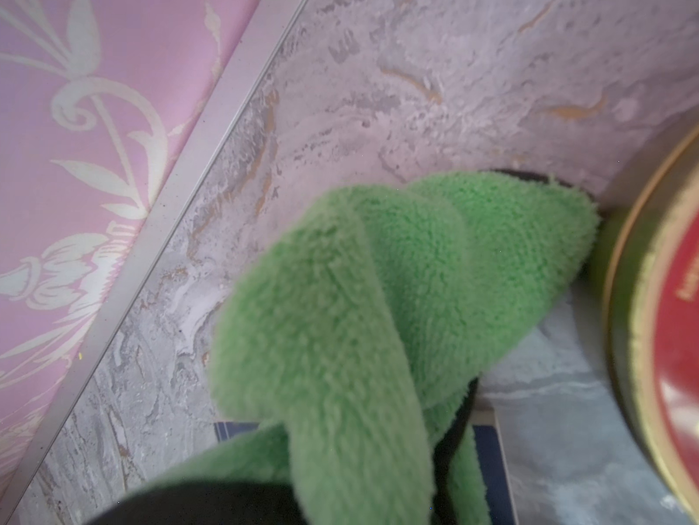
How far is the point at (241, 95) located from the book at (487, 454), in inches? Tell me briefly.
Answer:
Approximately 6.7 in.
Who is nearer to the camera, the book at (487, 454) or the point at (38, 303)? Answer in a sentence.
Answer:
The book at (487, 454) is closer to the camera.
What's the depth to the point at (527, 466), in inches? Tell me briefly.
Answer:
Depth: 3.8 in.
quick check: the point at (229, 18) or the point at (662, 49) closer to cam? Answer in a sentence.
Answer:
I'd say the point at (662, 49).
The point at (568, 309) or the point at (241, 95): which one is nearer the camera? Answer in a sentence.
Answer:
The point at (568, 309) is nearer.
